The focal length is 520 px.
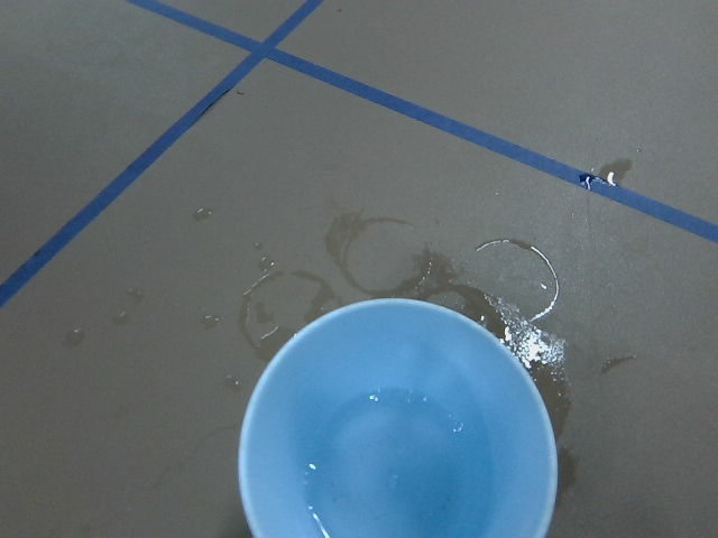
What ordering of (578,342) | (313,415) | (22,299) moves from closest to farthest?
(313,415) → (578,342) → (22,299)

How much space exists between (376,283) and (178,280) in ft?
0.31

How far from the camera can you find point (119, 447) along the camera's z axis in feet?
0.69

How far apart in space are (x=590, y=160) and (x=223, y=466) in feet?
0.76

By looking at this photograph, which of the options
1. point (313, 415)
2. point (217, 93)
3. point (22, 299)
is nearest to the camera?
point (313, 415)

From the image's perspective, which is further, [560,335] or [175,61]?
[175,61]

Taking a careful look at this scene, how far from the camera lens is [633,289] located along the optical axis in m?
0.24

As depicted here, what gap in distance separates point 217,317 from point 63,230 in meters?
0.10

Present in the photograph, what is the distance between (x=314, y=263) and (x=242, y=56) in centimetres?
15.9

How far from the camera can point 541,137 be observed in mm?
283

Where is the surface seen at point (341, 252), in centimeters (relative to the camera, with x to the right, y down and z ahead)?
(-0.9, -0.7, 25.2)

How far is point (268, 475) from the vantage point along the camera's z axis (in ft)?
0.46

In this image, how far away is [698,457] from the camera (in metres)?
0.20

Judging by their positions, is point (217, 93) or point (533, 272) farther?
point (217, 93)

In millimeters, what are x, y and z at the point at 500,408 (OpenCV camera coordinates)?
(41, 41, 149)

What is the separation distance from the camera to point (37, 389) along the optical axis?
0.22 m

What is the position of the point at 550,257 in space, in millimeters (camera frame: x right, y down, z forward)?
(91, -5, 246)

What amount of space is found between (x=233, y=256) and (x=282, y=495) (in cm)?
13.2

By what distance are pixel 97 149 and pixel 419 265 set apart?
0.630ft

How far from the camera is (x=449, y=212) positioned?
261mm

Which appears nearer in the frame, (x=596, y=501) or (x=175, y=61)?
(x=596, y=501)

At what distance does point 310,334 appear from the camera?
0.14m

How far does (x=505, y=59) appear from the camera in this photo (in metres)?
0.31
